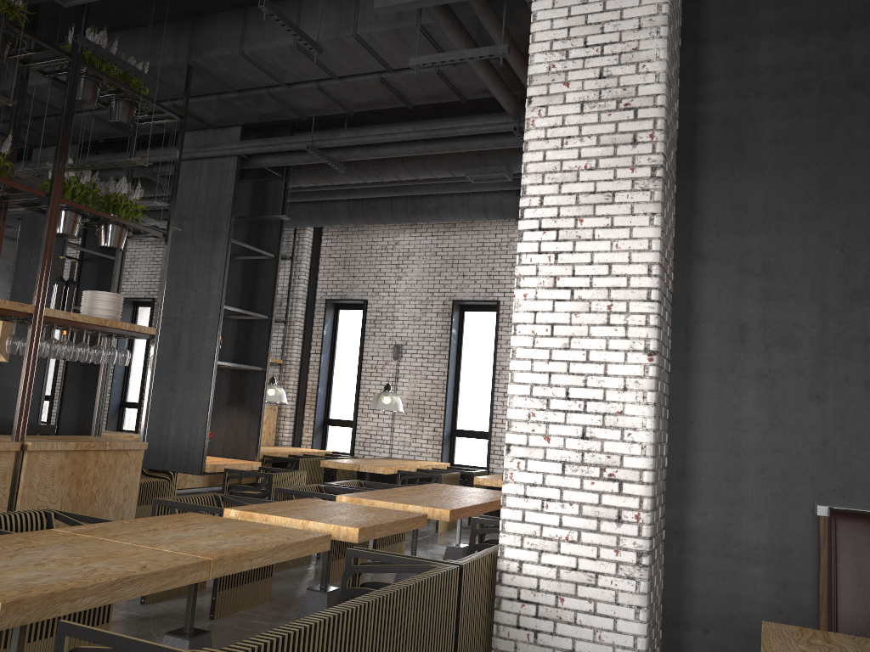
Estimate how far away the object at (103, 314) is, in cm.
649.8
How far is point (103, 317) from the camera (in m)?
6.472
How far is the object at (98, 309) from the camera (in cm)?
650.5
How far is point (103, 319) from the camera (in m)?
6.476
